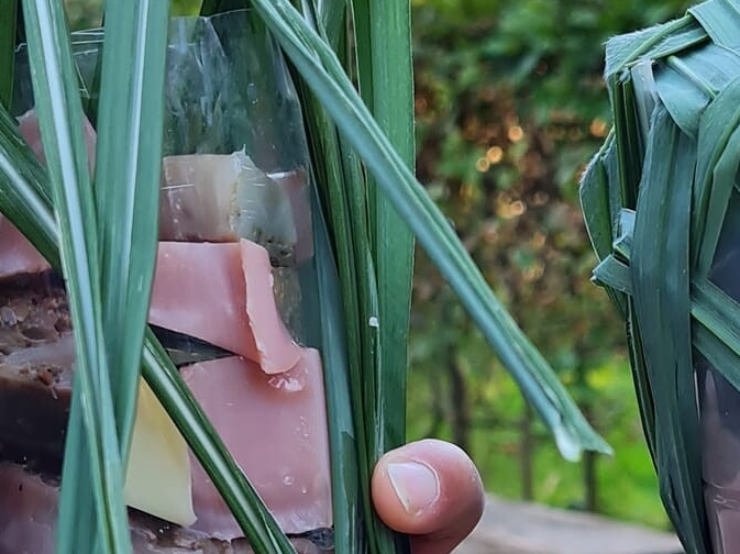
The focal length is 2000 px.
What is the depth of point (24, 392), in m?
0.31
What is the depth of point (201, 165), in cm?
31.1
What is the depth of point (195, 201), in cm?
31.0
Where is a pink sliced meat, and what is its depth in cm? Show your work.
Pixel: (265, 442)
Edges: (247, 361), (286, 529)
Apparent size = sqrt((286 - 247)^2 + (529 - 361)^2) = 172 px
Physical size: about 2.8 cm
Depth = focal length * physical size / apparent size = 2000 * 2.8 / 172 = 32.6 cm
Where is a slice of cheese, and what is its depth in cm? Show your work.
Pixel: (159, 464)
Edges: (142, 383), (170, 522)
Apparent size = sqrt((170 - 142)^2 + (522 - 383)^2) = 142 px
Physical size: about 2.2 cm
Depth = focal length * physical size / apparent size = 2000 * 2.2 / 142 = 31.0 cm
